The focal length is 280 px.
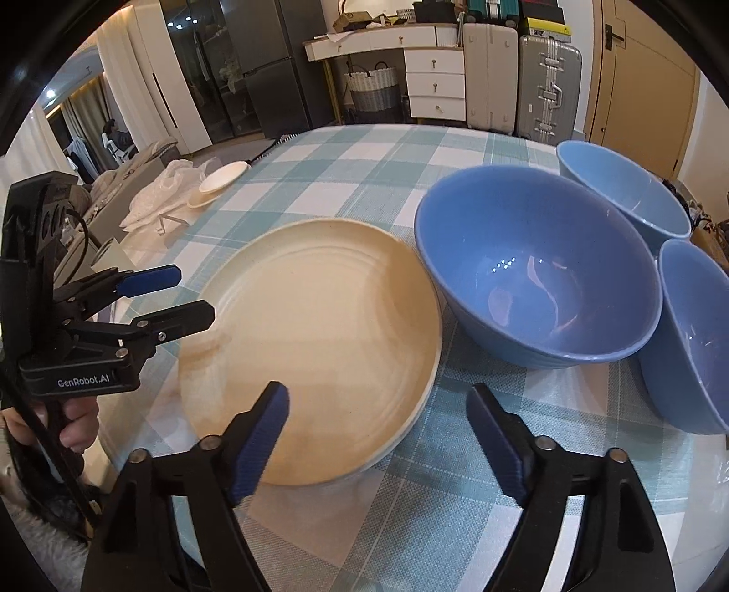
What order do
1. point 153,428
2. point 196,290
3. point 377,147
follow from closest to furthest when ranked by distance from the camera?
point 153,428
point 196,290
point 377,147

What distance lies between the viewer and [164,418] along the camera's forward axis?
226mm

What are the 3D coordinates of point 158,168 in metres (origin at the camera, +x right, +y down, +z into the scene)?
(-1.129, -0.759, 0.954)

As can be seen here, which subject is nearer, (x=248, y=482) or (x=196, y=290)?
(x=248, y=482)

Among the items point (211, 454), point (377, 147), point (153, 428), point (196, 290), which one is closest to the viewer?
point (211, 454)

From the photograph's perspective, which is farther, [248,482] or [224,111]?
[224,111]

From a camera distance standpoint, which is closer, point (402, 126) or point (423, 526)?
point (423, 526)

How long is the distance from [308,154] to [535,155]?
1.507 feet

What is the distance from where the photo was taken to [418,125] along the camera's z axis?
52.2 cm

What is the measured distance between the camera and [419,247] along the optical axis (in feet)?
0.532

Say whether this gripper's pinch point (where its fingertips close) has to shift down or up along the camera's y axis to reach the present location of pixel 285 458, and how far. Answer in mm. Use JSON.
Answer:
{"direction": "down", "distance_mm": 64}

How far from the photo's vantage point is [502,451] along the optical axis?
0.243 feet

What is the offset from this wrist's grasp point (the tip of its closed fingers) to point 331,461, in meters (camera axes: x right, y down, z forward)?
(-0.031, 0.060, 0.037)

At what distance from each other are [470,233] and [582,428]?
192 millimetres

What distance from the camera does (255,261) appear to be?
27.2 centimetres

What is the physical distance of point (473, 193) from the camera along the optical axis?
216 millimetres

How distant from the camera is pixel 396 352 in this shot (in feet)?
0.690

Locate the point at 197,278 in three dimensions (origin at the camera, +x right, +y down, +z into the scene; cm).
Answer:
(-25.1, -5.2, 33.0)

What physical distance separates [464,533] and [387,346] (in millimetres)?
157

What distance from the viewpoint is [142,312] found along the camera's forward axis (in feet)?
1.059

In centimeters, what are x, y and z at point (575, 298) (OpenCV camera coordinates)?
(18.3, -1.6, 21.2)

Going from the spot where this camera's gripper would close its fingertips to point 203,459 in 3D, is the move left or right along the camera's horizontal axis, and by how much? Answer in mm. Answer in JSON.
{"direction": "left", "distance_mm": 50}

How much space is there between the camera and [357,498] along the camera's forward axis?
0.171 m

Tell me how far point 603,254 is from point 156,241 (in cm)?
100.9

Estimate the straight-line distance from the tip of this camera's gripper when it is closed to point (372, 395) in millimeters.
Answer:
71

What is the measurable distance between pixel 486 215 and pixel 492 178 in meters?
0.036
